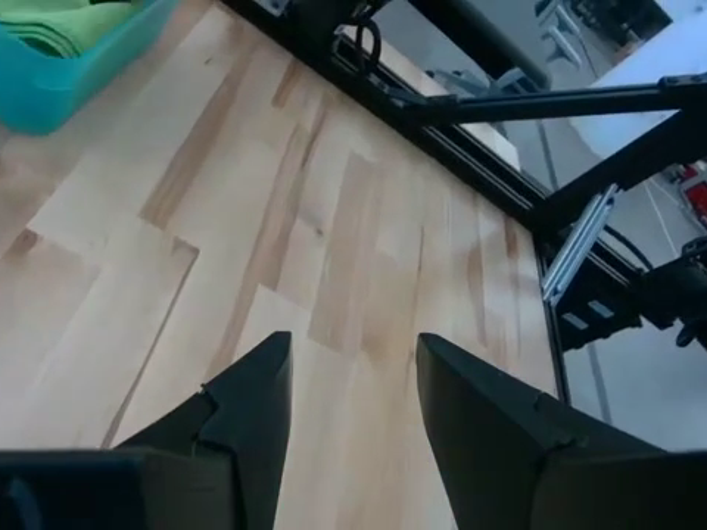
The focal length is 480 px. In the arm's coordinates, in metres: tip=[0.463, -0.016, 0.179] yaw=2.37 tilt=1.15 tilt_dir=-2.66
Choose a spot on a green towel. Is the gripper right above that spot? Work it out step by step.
Green towel: pixel (61, 27)
Where the gripper would land: (130, 506)
Error right in the picture ≈ -0.112 m
Error up in the picture ≈ 0.205 m
Picture right, in the arm's axes = (cos(yaw), sin(yaw)) = (cos(2.37), sin(2.37)) = (-0.717, 0.697)
Picture up, in the arm's axes = (-sin(yaw), cos(yaw)) = (-0.697, -0.717)
Move = error right × picture right + error up × picture up = -0.112 × (-0.717, 0.697) + 0.205 × (-0.697, -0.717) = (-0.063, -0.225) m
Goal = tip + move = (0.463, -0.016) + (-0.063, -0.225) = (0.400, -0.241) m
Length of the move = √((-0.063)² + (-0.225)²) = 0.234 m
Lined up (within 0.02 m)? 0.234 ≥ 0.02, so no
